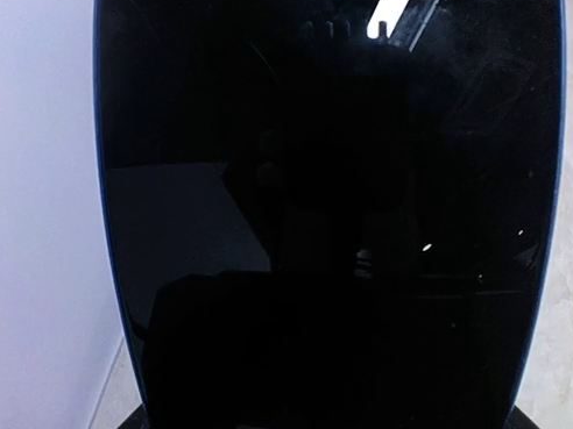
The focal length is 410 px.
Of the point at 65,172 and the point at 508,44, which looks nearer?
the point at 508,44

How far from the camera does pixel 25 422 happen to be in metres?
0.433

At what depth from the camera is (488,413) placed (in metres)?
0.063

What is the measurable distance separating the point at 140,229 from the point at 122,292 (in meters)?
0.013

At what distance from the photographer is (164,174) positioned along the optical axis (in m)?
0.062

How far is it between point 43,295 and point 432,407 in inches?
19.45

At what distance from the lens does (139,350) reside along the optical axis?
0.071 m

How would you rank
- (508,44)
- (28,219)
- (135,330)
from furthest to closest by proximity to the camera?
(28,219)
(135,330)
(508,44)

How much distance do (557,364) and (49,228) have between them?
0.501 m

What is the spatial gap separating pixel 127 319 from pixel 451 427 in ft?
0.205

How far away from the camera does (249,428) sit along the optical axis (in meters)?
0.071

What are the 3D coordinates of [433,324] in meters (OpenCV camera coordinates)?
(0.023, 0.018, 0.061)

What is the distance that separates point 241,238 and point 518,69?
0.048 m

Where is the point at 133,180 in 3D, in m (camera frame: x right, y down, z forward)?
(-0.025, -0.005, 0.063)

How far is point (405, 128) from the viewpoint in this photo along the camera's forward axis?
0.055 m

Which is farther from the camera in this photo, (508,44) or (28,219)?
(28,219)

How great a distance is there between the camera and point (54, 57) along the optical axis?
1.258 ft

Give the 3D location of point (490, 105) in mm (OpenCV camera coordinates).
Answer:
(29, -16, 52)

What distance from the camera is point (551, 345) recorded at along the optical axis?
0.697ft

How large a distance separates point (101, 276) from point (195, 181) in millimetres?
487

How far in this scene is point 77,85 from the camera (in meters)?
0.412

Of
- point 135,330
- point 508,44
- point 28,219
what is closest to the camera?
point 508,44

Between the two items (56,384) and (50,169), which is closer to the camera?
(50,169)
